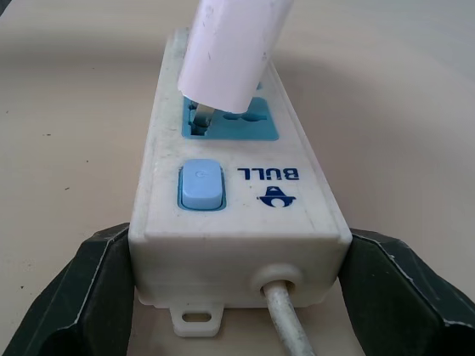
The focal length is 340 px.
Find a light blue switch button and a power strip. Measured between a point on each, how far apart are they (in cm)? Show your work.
Light blue switch button: at (201, 173), depth ≈ 8.8 cm
Power strip: at (238, 214), depth ≈ 8.3 cm
Difference across the image ≈ 1.4 cm
Depth difference = 8.8 − 8.3 = 0.5 cm
Distance = √(difference across the image² + depth difference²) = √(1.4² + 0.5²) = 1.5 cm
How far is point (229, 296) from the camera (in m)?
0.090
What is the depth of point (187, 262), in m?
0.082
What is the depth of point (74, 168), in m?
0.138
